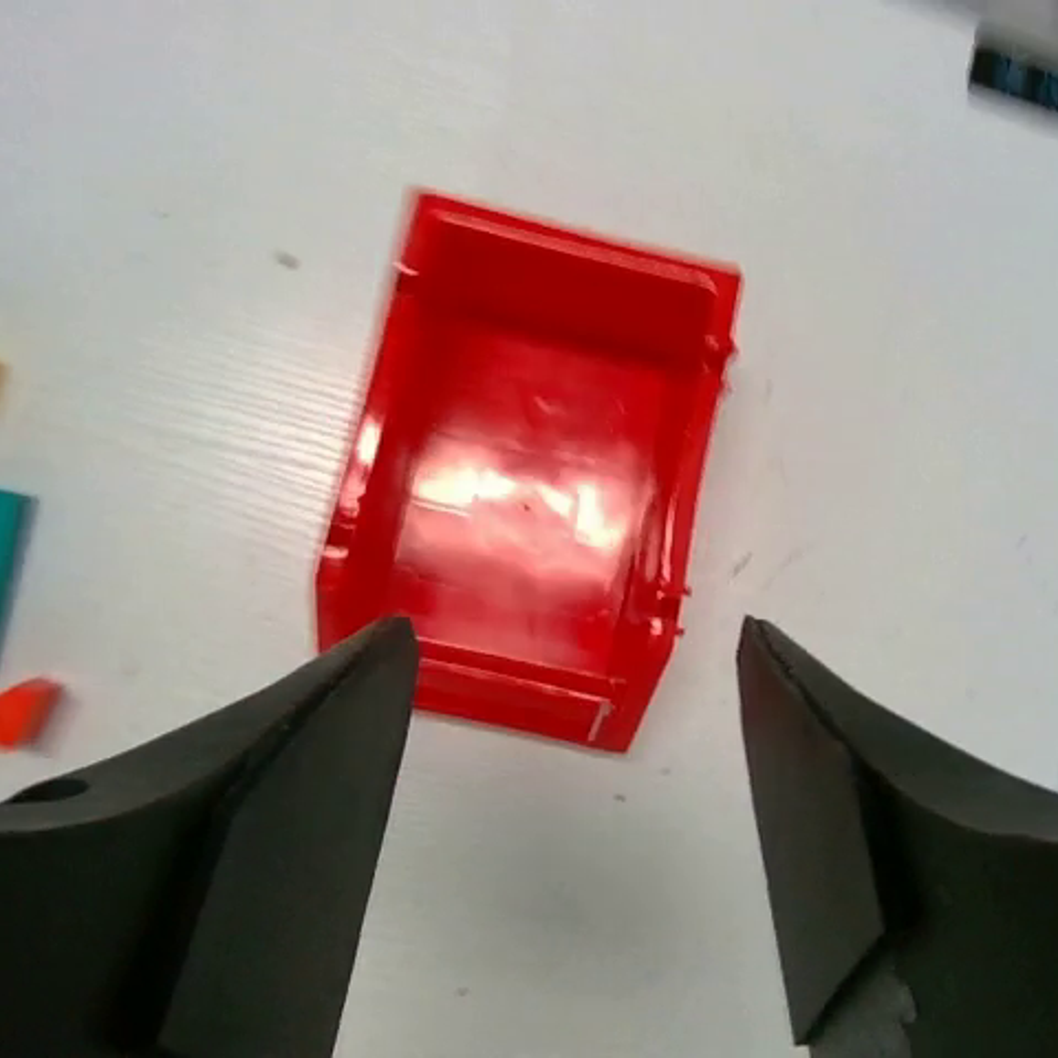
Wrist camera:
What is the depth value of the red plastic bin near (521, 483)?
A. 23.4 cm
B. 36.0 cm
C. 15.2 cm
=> B
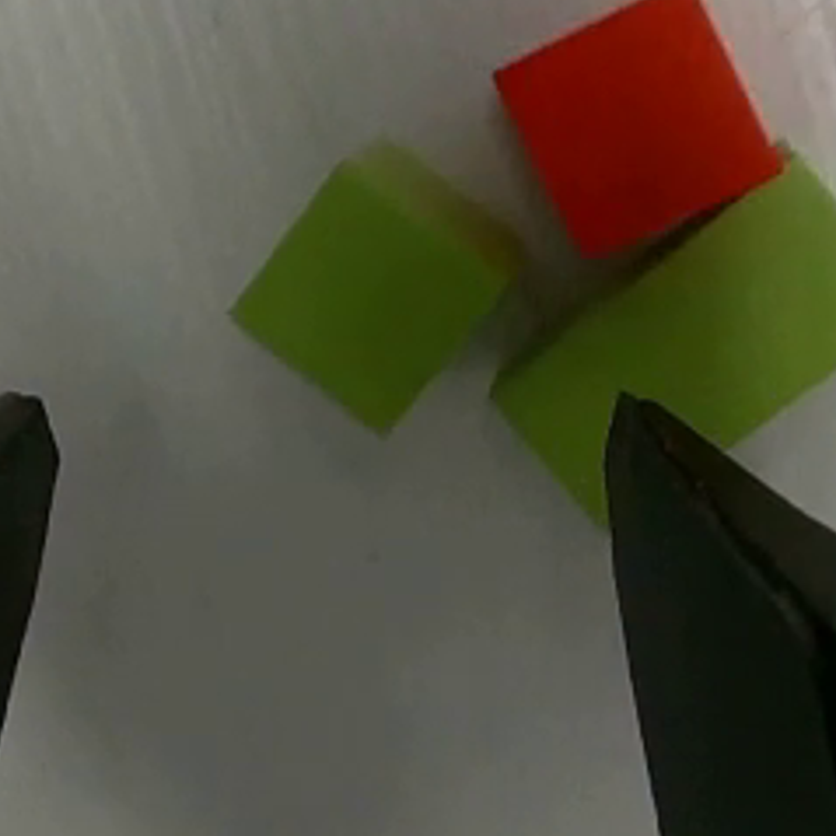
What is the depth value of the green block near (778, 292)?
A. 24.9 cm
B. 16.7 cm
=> B
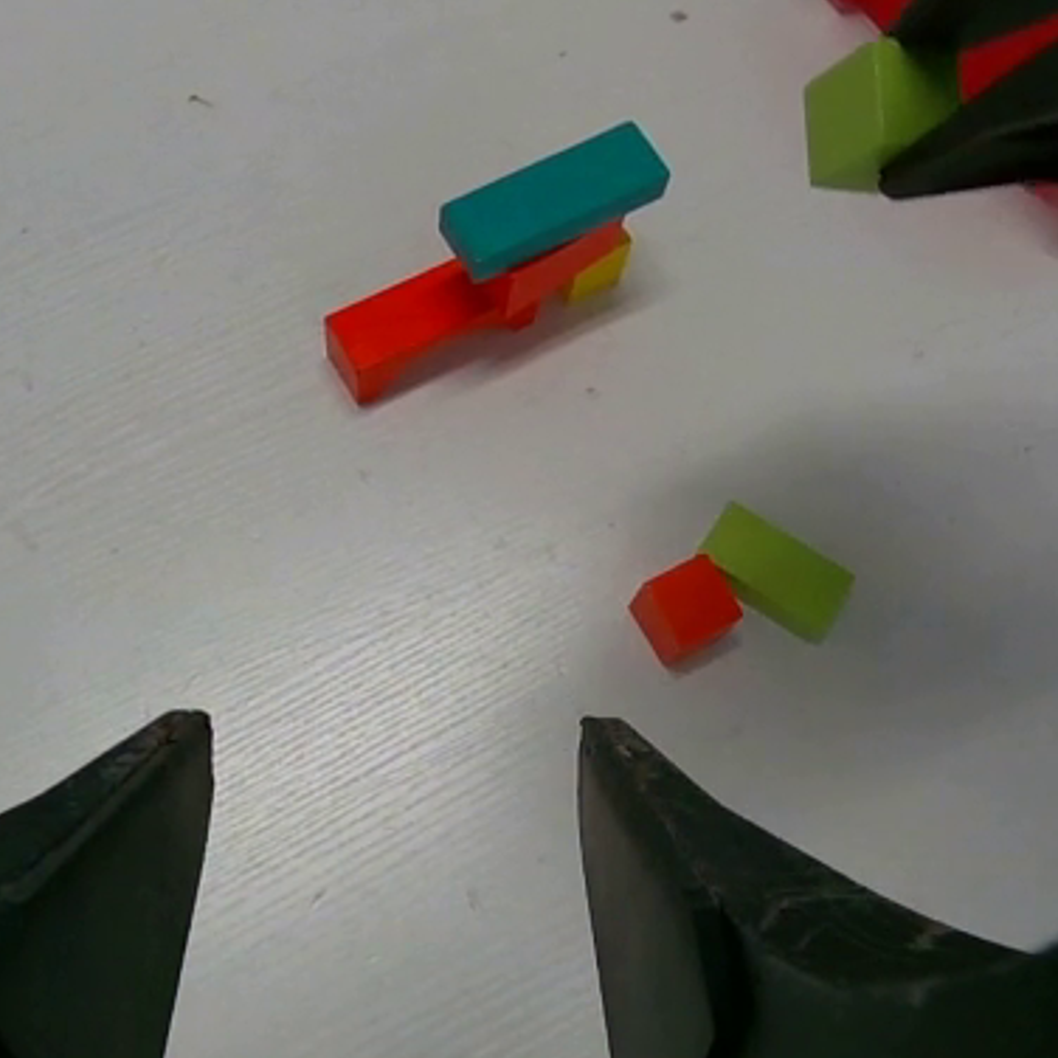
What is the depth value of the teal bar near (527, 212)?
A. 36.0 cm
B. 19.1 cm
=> A
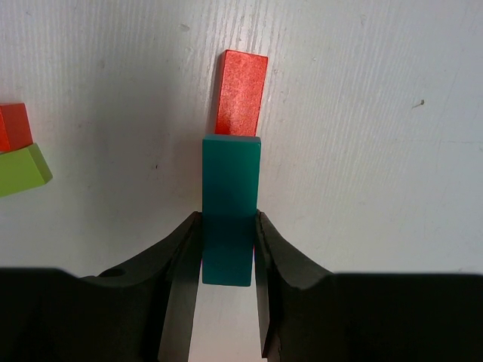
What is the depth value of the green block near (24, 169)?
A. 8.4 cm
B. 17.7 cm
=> B
